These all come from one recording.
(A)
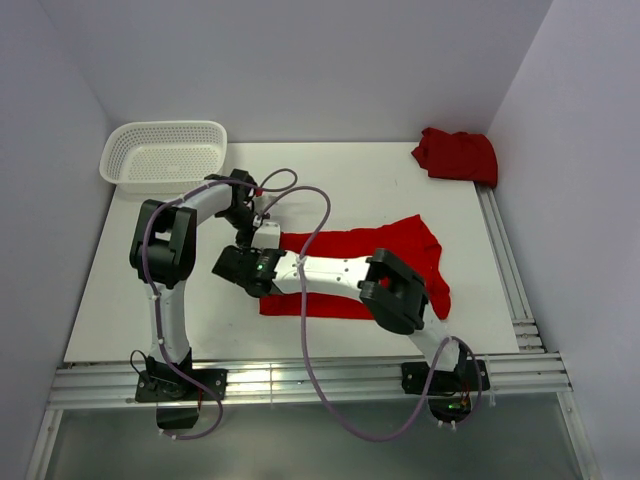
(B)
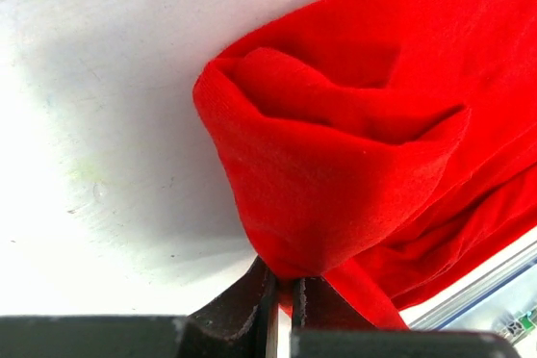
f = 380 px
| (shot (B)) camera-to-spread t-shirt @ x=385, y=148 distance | 0.092 metres. |
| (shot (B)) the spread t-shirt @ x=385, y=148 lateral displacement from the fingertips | 0.025 metres to the right. |
